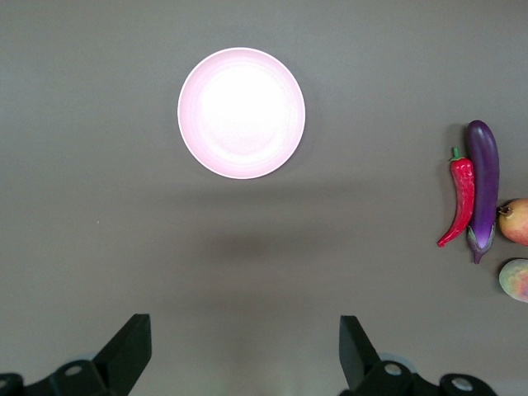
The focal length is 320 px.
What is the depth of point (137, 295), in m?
0.59
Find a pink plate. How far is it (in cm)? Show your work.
Location: (241, 103)
Opposite edges: (195, 67), (287, 159)
Apparent span = √((287 - 195)² + (159 - 67)²) = 130 px
True span ≈ 19.7 cm
Distance from the camera = focal length · true span / apparent span = 320 · 19.7 / 130 = 48.5 cm
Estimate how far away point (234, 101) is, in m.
0.50
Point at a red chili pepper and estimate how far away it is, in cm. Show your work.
Location: (463, 173)
Opposite edges: (453, 239), (466, 158)
Apparent span = √((466 - 453)² + (239 - 158)²) = 82 px
True span ≈ 14.0 cm
Distance from the camera = focal length · true span / apparent span = 320 · 14.0 / 82 = 54.6 cm
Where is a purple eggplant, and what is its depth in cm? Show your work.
Location: (481, 139)
Opposite edges: (482, 122), (483, 253)
Apparent span = √((483 - 482)² + (253 - 122)²) = 131 px
True span ≈ 22.0 cm
Distance from the camera = focal length · true span / apparent span = 320 · 22.0 / 131 = 53.7 cm
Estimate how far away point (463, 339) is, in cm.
61.0
